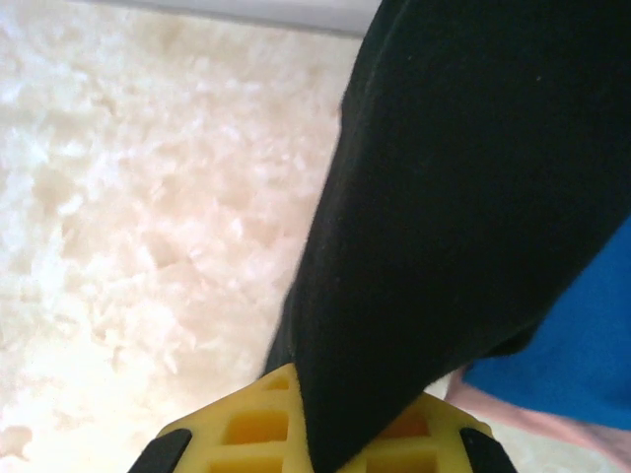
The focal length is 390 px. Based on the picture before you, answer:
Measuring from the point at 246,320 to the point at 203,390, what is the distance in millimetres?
67

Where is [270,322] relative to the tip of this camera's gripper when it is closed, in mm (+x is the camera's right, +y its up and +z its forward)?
(-39, -35, 240)

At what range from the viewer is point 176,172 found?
36.2cm

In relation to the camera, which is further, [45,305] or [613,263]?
[45,305]

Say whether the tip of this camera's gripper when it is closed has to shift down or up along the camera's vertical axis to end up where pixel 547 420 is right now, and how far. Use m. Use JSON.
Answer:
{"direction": "down", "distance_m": 0.081}

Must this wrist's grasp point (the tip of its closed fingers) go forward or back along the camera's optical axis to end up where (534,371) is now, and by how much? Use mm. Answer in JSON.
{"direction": "forward", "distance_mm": 145}

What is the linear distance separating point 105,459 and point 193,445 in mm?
331

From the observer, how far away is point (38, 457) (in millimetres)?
314

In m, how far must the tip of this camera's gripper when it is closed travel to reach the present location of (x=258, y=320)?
0.248

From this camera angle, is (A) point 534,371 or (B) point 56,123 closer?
(A) point 534,371

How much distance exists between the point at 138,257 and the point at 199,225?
61 millimetres

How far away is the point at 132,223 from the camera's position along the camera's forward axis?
1.157 ft

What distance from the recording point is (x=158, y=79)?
382 millimetres

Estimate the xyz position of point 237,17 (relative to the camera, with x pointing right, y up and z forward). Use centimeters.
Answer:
(-8.1, 23.2, 39.9)

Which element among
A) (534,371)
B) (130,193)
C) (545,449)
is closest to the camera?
(534,371)

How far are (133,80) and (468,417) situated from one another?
0.422 metres

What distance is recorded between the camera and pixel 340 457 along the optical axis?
56 millimetres

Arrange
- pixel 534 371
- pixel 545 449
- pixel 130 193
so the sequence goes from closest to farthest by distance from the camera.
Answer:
pixel 534 371 < pixel 545 449 < pixel 130 193

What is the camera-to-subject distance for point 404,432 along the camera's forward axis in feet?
0.226

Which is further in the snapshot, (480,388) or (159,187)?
(159,187)

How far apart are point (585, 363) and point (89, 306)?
0.379 m

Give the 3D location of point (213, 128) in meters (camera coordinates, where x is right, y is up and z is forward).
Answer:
(-0.098, 0.107, 0.370)

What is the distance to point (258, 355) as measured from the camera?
1.077ft

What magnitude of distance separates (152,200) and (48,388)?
182mm

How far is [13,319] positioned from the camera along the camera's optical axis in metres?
0.337

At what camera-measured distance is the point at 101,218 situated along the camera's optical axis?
354 mm

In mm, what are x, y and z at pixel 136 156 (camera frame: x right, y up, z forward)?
(-170, 80, 366)
